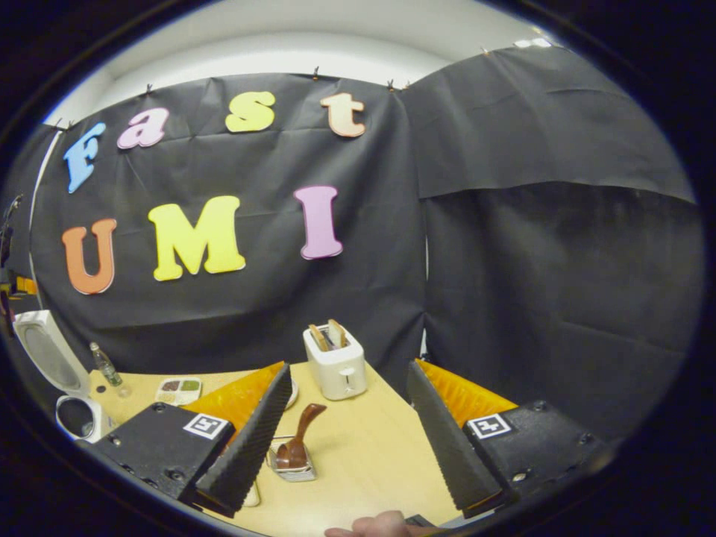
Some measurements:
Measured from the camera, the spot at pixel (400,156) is 1004 millimetres away.
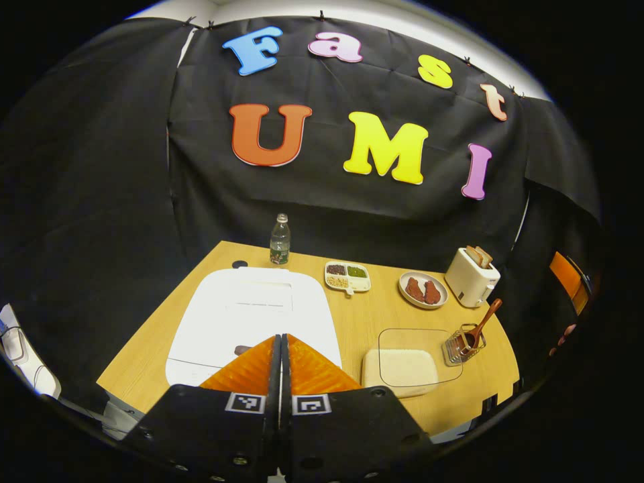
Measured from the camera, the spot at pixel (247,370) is 86 millimetres away.
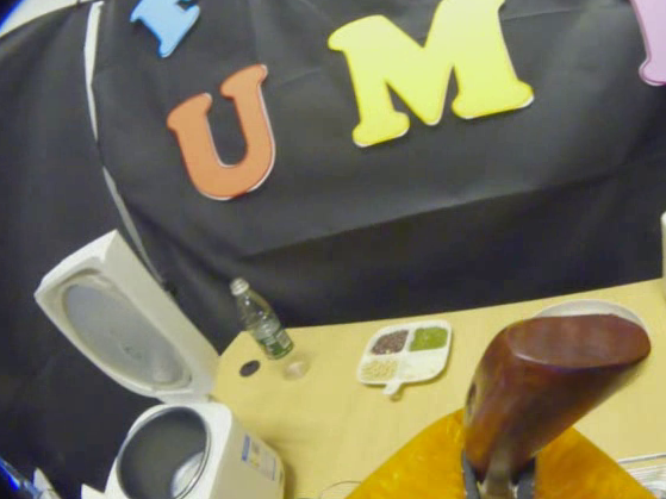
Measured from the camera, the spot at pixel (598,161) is 553 millimetres away.
